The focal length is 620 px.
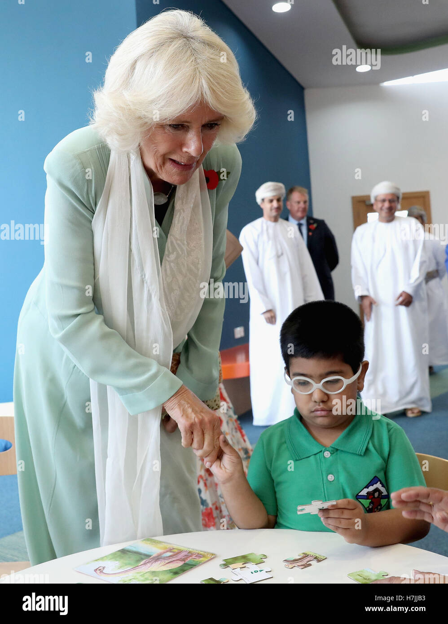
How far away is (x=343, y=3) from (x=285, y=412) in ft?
13.7

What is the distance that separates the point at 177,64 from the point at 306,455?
0.79m

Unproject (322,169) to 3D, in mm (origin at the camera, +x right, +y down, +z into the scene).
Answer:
(1412, -2026, 8781)

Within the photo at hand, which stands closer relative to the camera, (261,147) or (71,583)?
(71,583)

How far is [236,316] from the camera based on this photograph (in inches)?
223

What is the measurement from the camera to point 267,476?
4.17 ft

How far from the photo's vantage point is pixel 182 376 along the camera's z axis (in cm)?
144

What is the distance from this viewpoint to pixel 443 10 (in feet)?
22.5

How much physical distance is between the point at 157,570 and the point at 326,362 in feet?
1.90

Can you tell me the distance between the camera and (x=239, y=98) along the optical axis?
1203 millimetres

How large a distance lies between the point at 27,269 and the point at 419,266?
2.96 m

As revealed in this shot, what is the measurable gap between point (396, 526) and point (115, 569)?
0.47 meters

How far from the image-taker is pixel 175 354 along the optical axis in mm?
1448

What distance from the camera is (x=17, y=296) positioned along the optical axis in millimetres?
3975

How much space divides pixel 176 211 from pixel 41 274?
33 cm

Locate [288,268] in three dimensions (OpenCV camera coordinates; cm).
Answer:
(52, -35, 493)

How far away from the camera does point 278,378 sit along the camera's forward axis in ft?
16.0

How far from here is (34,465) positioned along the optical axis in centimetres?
138

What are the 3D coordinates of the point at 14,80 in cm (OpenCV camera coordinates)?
(-131, -145, 385)

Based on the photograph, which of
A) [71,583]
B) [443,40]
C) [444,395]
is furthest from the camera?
[443,40]

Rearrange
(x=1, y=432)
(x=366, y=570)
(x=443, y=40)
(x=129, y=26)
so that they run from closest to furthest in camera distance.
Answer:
(x=366, y=570), (x=1, y=432), (x=129, y=26), (x=443, y=40)

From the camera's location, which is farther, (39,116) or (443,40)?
(443,40)

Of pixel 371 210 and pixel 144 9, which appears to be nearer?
pixel 144 9
